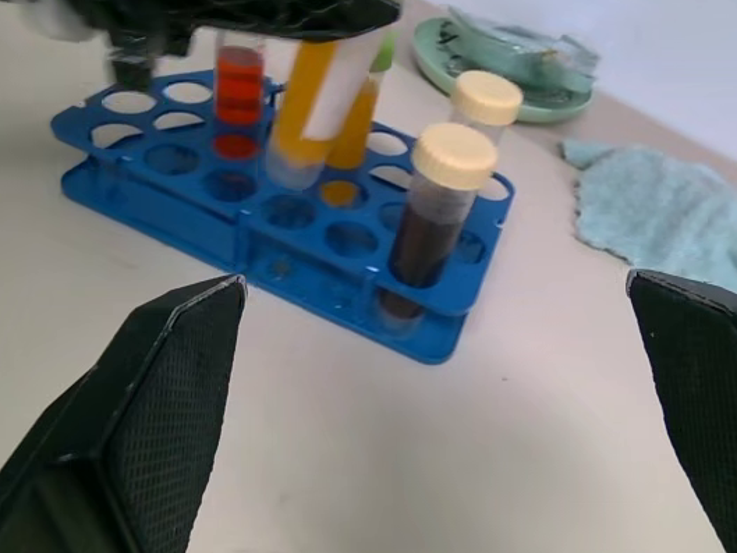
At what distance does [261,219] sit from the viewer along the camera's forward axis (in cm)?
27.2

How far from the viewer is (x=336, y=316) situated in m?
0.29

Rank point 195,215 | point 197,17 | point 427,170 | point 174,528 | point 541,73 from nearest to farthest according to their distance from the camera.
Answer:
point 174,528
point 197,17
point 427,170
point 195,215
point 541,73

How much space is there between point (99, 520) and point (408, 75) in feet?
1.76

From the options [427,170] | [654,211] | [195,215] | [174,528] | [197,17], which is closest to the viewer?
[174,528]

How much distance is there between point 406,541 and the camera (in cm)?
22.7

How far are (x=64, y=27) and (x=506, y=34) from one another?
0.45 metres

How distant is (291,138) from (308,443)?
138 millimetres

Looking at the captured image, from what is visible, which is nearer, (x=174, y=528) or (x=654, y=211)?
(x=174, y=528)

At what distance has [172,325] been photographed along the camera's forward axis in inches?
2.84

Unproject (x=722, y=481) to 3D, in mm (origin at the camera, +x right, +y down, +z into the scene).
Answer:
(48, 28, 74)

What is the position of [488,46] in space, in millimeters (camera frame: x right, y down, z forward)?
(111, -213, 499)

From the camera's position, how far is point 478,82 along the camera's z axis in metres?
0.26

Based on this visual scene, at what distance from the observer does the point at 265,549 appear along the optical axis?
0.21 metres

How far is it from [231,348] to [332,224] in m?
0.19

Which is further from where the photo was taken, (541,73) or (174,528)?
(541,73)

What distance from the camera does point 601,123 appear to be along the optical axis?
560 mm

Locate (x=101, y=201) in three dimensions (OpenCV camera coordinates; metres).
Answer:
(-0.148, -0.042, 0.306)

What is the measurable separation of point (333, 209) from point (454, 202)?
0.269 ft

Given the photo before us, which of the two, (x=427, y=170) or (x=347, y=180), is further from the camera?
(x=347, y=180)

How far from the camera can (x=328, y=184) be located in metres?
0.30

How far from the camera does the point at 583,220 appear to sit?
413 millimetres

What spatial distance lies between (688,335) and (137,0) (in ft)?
0.61
